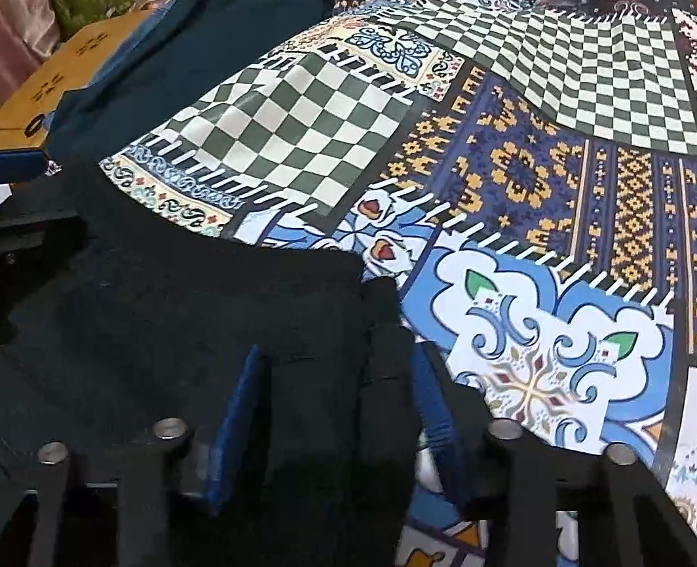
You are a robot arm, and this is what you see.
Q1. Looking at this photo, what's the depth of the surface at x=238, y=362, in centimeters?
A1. 9.4 centimeters

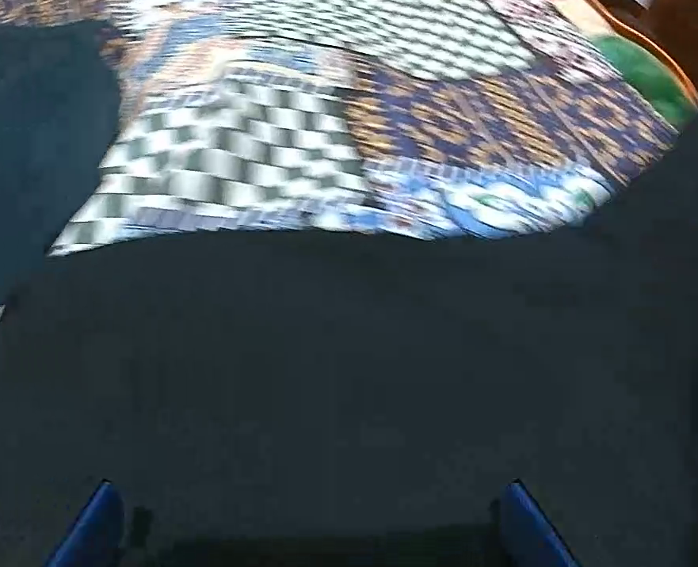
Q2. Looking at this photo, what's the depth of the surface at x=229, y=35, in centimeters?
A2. 31.3 centimeters

